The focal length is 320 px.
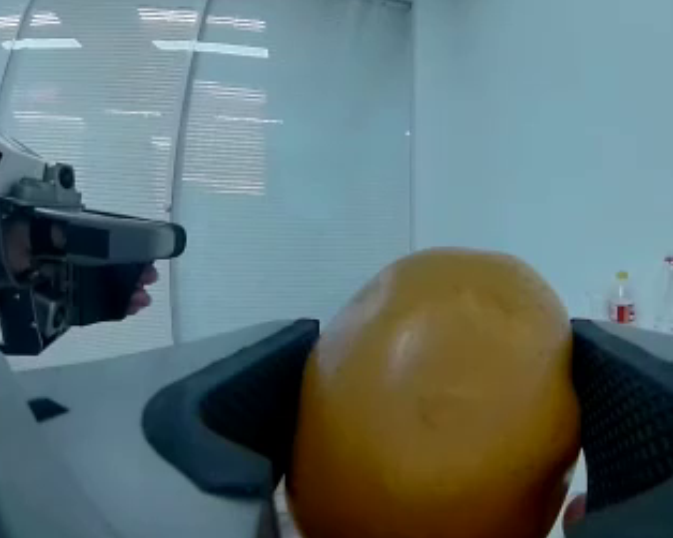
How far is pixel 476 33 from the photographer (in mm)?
1280

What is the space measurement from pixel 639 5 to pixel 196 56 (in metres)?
1.905

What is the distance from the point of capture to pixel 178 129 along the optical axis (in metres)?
1.492

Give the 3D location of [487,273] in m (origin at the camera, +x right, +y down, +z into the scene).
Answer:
(0.044, 0.003, 0.090)

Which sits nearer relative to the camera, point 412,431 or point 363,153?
point 412,431

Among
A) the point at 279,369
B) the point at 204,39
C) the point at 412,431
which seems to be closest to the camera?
the point at 412,431

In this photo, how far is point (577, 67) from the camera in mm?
699

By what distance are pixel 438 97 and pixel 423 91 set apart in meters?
0.094

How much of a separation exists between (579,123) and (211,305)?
1712mm

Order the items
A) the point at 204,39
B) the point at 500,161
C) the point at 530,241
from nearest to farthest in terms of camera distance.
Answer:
the point at 530,241 < the point at 500,161 < the point at 204,39

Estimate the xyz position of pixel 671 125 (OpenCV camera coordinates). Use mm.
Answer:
(782, -292, 442)

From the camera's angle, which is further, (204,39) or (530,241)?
(204,39)

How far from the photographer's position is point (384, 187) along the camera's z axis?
1608 mm

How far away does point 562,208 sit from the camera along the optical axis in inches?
34.91

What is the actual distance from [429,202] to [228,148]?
40.83 inches

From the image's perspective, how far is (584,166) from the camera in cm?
76.1

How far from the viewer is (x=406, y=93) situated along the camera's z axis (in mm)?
1542

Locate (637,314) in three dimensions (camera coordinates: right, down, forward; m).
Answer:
(0.766, 0.183, 0.647)

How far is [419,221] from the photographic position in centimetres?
162.3

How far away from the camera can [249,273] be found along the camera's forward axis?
1.617 meters

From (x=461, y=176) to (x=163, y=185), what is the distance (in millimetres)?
1496

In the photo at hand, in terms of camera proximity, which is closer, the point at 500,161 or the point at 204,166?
the point at 500,161

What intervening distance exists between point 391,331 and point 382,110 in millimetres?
1694
